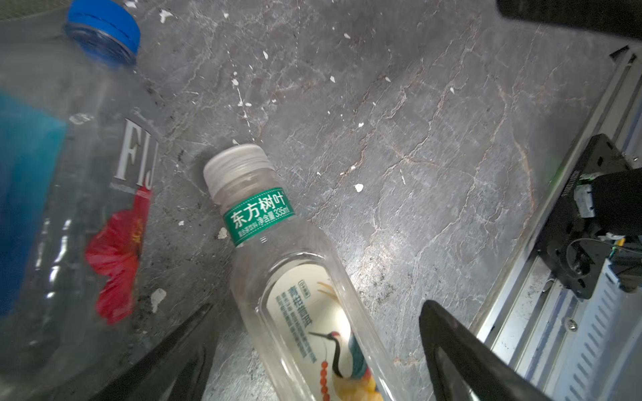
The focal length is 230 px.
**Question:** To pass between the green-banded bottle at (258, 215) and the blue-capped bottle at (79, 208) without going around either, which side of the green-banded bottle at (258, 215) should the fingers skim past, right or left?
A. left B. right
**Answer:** A

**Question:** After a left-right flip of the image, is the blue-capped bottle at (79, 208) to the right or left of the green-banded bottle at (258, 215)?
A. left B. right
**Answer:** B

